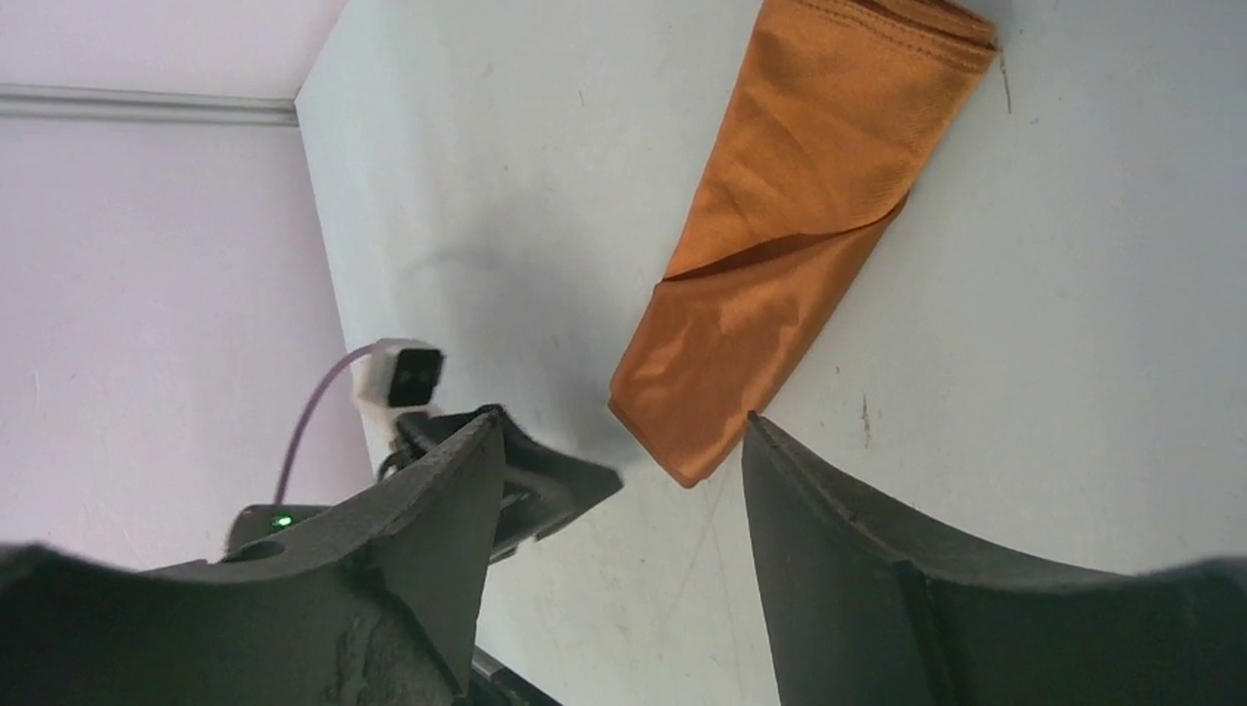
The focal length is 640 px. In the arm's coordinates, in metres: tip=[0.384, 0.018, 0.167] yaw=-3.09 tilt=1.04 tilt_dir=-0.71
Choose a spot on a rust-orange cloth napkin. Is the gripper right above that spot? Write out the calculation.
Rust-orange cloth napkin: at (863, 69)
Where the gripper would land: (936, 334)
Offset right in the picture ≈ -0.027 m
Offset up in the picture ≈ 0.097 m
Picture right, in the arm's axes = (cos(yaw), sin(yaw)) = (cos(-3.09), sin(-3.09)) = (-0.999, -0.052)
Picture up, in the arm's axes = (-sin(yaw), cos(yaw)) = (0.052, -0.999)
Move = offset right · picture right + offset up · picture up = -0.027 · (-0.999, -0.052) + 0.097 · (0.052, -0.999) = (0.032, -0.095) m
Goal = tip + move = (0.384, 0.018) + (0.032, -0.095) = (0.416, -0.077) m
Distance to move = √(0.032² + (-0.095)²) = 0.100 m
Lined up (within 0.02 m)? 0.100 ≥ 0.02, so no
